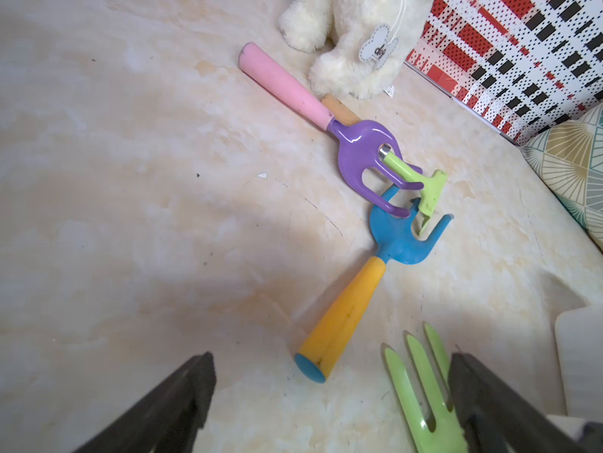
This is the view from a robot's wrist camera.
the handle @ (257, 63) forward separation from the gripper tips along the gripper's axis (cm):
21.4
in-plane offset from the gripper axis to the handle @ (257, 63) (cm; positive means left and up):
[6.9, 10.6]
